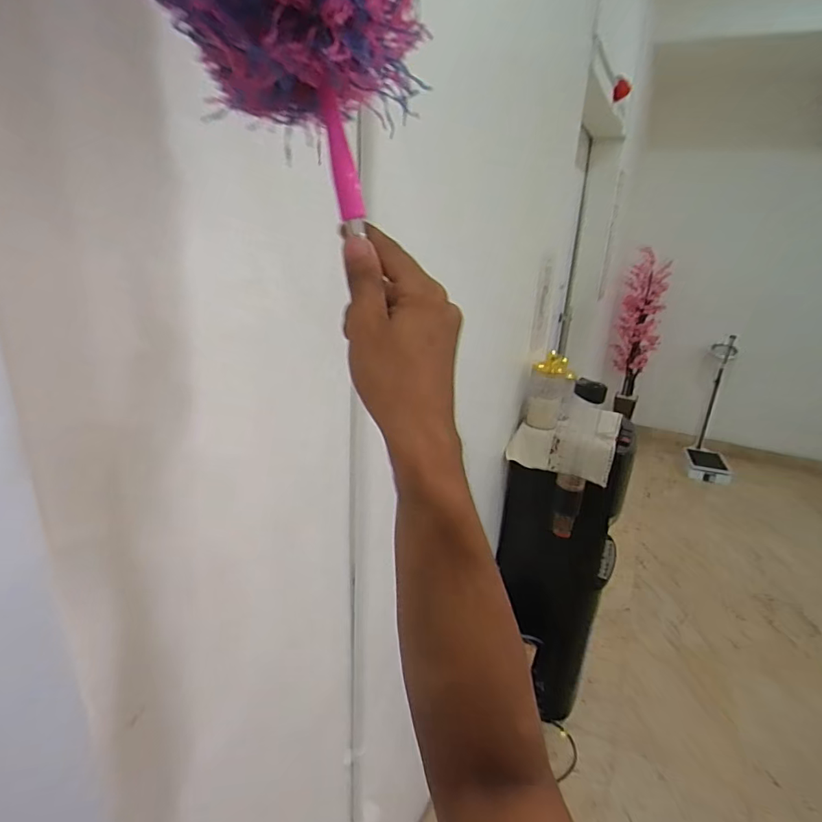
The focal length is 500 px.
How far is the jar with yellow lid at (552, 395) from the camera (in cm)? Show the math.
Edges: (558, 353), (539, 429)
True span ~ 23.1 cm
Apparent span = sqrt((558 - 539)**2 + (429 - 353)**2) = 78 px
Distance from the camera = focal length * true span / apparent span = 500 * 23.1 / 78 = 148.1 cm
